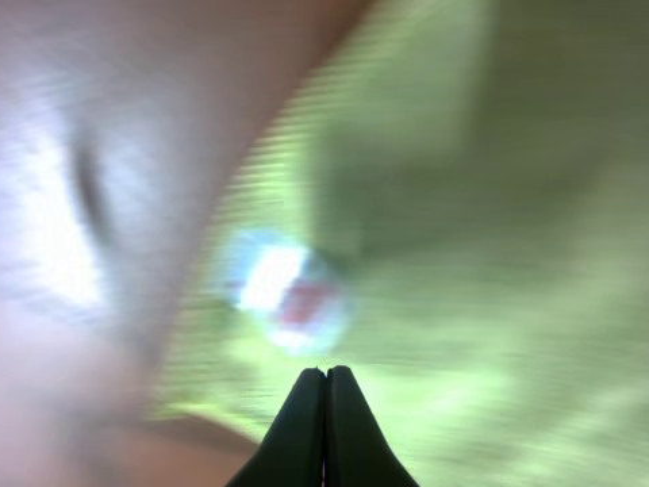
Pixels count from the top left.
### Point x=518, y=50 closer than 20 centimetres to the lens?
yes

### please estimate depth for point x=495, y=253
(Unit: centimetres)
12.7 centimetres

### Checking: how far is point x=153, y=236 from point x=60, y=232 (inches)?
0.9 inches

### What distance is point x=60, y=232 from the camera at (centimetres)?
11.6 centimetres

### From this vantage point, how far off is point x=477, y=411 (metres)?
0.154 metres

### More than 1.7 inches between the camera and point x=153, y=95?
yes

